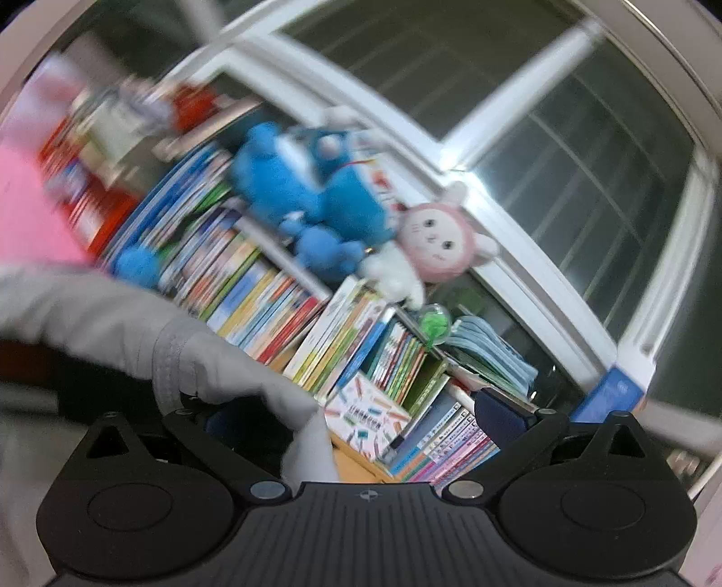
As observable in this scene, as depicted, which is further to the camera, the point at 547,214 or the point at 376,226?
the point at 547,214

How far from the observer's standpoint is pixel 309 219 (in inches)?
21.26

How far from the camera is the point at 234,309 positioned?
1.730 feet

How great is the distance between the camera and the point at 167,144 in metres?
0.452

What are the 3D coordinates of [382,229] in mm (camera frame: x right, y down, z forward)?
(23, -136, 542)

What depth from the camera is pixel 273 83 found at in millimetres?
674

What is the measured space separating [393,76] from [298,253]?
642 millimetres

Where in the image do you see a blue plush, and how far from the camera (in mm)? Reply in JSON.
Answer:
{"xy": [307, 199], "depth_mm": 524}

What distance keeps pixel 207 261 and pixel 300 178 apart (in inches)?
7.97

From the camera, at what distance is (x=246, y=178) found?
49.9 cm

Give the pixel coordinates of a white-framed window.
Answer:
(542, 149)

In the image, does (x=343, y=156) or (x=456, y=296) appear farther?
(x=456, y=296)

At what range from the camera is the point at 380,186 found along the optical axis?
52.8 centimetres

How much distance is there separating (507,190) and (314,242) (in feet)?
1.826

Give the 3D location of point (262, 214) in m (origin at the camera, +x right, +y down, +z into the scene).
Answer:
(-0.173, -0.162, 0.523)

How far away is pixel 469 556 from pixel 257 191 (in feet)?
1.823

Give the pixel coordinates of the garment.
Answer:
(190, 352)

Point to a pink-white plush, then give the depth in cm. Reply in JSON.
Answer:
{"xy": [433, 244], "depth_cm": 59.1}

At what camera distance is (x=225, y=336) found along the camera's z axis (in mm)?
523

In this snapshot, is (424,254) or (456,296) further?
(456,296)

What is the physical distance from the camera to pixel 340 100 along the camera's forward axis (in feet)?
2.154
